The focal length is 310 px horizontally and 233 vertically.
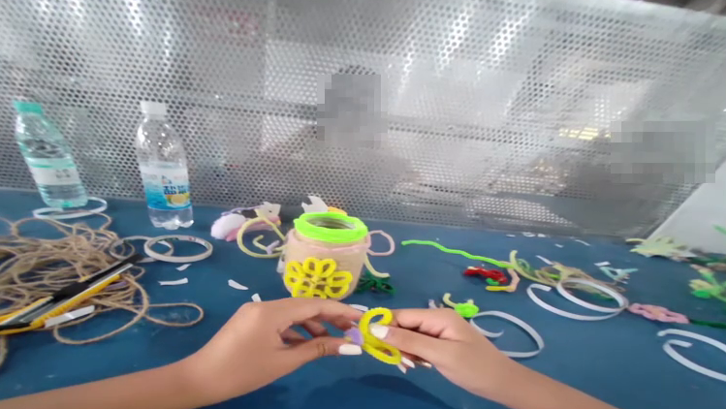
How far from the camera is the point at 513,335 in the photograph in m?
0.334

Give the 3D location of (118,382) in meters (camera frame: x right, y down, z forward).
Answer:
(-0.138, 0.130, 0.132)

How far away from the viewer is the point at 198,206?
0.640 metres

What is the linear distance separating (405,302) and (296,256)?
167 mm

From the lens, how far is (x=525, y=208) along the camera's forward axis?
94.1 cm

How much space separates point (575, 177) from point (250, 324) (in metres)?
1.250

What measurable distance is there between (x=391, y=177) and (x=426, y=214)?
0.173 m

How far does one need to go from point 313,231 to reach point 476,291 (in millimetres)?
284

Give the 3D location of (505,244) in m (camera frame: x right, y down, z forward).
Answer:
(0.308, 0.118, 0.711)

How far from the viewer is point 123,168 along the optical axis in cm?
60.3

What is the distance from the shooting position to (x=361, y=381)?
227 mm

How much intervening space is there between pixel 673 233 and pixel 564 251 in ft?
1.076

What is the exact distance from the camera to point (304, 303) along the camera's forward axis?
0.195 metres

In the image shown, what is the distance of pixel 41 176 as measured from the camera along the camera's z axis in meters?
0.486

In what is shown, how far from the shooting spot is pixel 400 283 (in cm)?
42.7

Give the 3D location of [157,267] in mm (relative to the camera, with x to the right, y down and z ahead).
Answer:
(-264, 102, 354)

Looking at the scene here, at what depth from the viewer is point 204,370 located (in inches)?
5.80

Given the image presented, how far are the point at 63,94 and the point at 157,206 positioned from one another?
0.402m
